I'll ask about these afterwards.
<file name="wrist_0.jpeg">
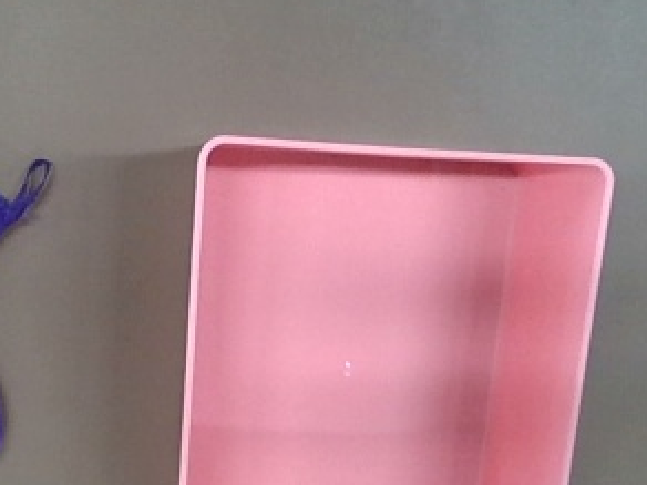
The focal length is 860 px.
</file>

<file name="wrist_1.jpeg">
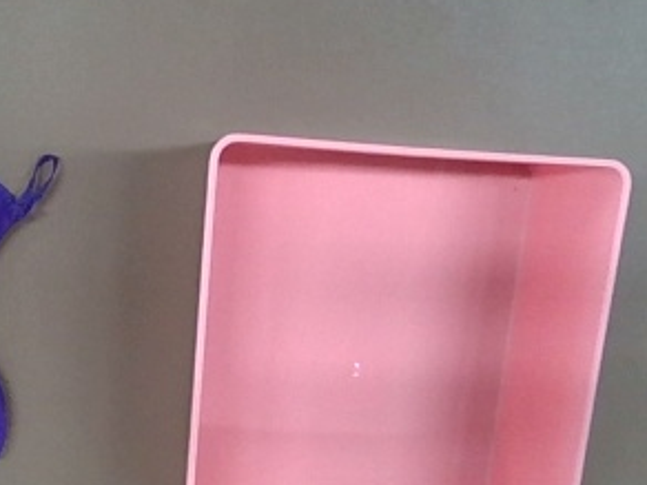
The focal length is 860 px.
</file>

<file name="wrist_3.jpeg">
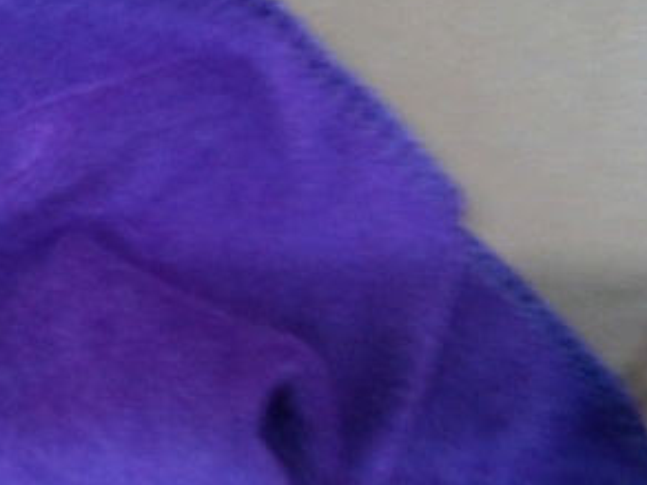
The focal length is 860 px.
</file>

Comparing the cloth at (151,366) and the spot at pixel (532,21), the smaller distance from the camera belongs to the cloth at (151,366).
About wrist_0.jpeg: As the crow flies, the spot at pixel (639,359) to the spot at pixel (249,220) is 31 cm.
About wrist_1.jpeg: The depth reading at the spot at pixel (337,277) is 59 cm.
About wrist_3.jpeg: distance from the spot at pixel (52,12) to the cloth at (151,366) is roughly 6 cm
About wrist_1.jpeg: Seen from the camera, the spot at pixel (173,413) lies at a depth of 58 cm.
